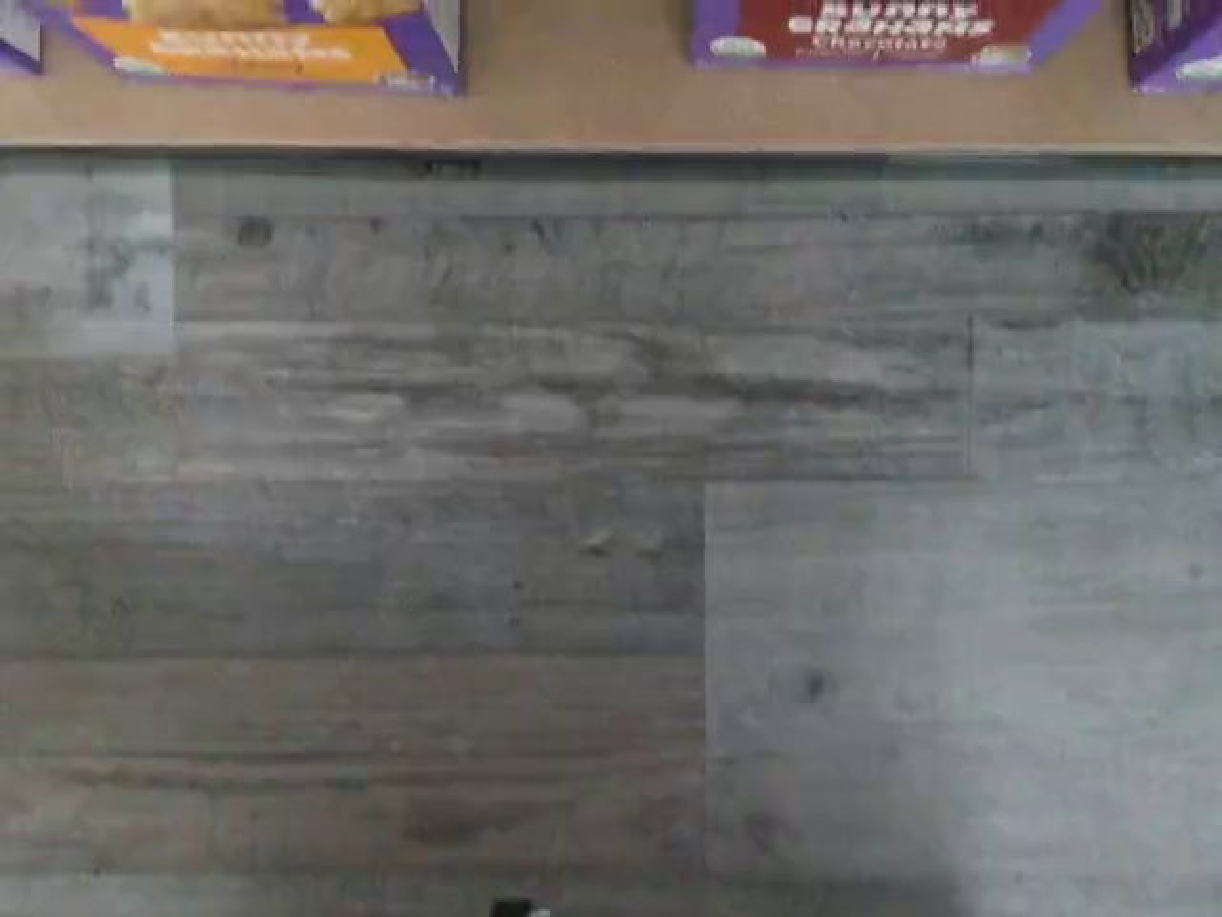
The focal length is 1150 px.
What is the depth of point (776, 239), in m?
0.540
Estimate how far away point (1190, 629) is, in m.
0.544
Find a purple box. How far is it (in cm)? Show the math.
Location: (990, 37)
Opposite edges: (694, 36), (1074, 36)
Apparent span = 1074 − 694 = 380 px
Physical span ≈ 13.8 cm
Depth = focal length × physical span / apparent span = 1150 × 13.8 / 380 = 41.8 cm
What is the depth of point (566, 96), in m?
0.470
